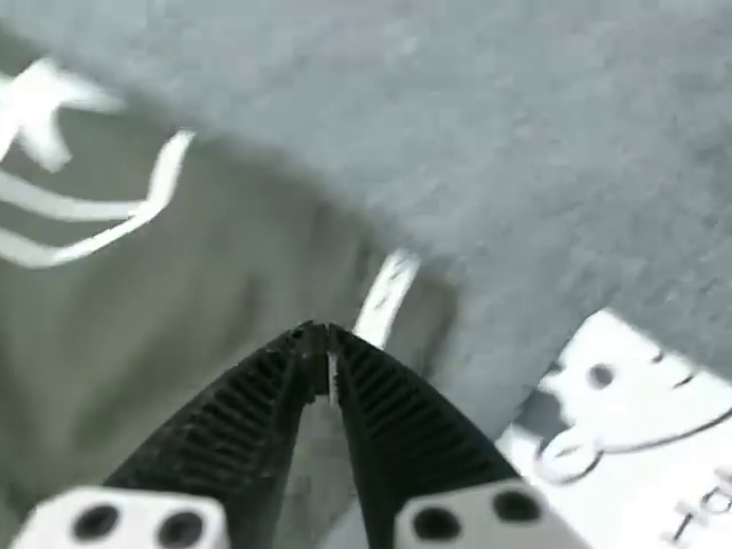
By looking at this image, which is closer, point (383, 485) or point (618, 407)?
point (383, 485)

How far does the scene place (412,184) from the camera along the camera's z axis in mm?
184

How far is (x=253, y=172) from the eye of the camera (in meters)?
0.18

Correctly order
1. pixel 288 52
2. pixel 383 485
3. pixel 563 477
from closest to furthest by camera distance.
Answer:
pixel 383 485 < pixel 288 52 < pixel 563 477

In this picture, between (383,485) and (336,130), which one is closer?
(383,485)

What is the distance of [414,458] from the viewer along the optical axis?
0.09 m

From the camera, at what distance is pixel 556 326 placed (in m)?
0.20

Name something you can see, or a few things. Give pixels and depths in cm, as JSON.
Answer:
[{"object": "white label strip", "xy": [383, 300], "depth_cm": 19.5}, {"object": "dark fabric", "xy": [173, 297], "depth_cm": 19.0}]

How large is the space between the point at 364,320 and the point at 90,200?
106mm

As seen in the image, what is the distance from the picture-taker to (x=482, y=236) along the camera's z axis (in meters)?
0.19

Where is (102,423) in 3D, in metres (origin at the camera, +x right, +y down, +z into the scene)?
(-0.095, 0.057, 0.193)

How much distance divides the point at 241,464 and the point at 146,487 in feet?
0.05

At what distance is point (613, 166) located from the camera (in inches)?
7.36

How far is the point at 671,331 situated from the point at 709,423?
36 millimetres

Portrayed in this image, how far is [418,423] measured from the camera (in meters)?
0.10

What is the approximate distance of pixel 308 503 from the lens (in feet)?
0.69

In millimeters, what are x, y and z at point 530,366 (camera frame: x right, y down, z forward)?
(66, 38, 203)

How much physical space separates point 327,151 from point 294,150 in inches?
0.45
